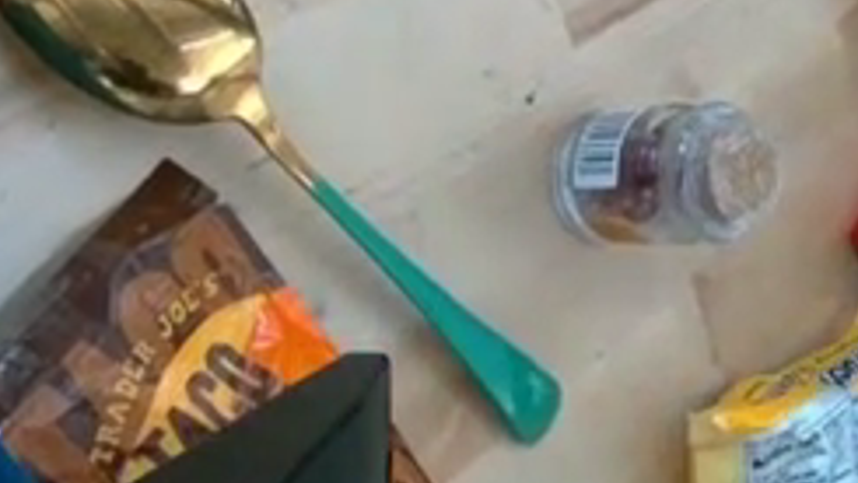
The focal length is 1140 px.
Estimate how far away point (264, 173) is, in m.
0.276
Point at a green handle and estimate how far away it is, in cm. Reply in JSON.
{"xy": [436, 302], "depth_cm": 29.6}
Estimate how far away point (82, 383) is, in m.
0.231
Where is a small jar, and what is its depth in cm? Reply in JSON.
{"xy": [663, 173], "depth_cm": 31.2}
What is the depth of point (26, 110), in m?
0.237
